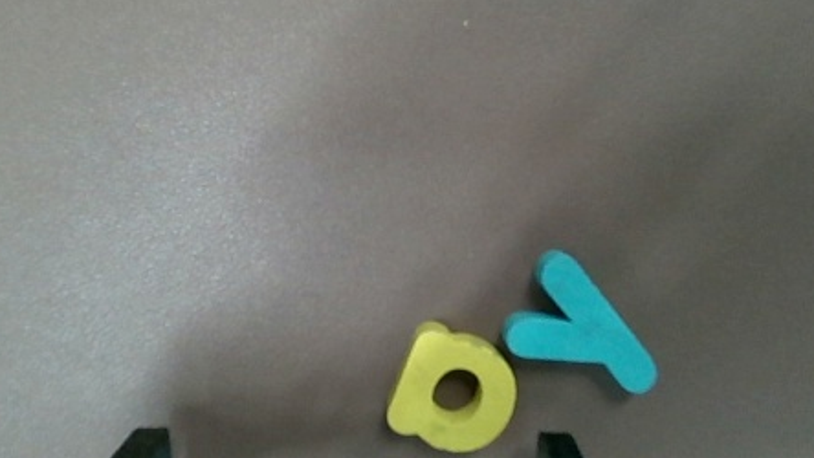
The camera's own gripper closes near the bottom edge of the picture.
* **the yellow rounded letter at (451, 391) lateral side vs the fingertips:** Right.
